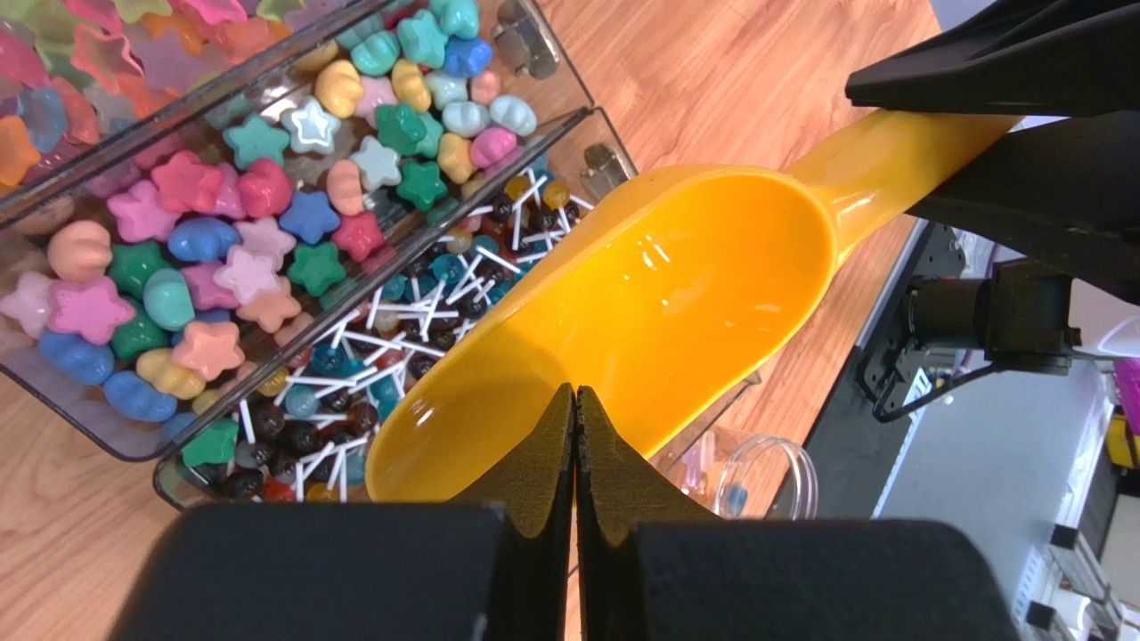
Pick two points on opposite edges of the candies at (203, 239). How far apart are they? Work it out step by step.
Actual size ≈ 1.8 cm
Edges: (203, 216), (203, 263)
Size in pixels = 263 - 216 = 47 px
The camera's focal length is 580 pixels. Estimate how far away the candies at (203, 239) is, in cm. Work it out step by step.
Distance from the camera = focal length · actual size / size in pixels = 580 · 1.8 / 47 = 22.2 cm
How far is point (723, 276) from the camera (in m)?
0.152
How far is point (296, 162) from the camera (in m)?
0.248
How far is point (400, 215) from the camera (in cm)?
27.6
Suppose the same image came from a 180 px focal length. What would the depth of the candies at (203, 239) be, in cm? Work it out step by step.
Distance from the camera = focal length · actual size / size in pixels = 180 · 1.8 / 47 = 6.9 cm
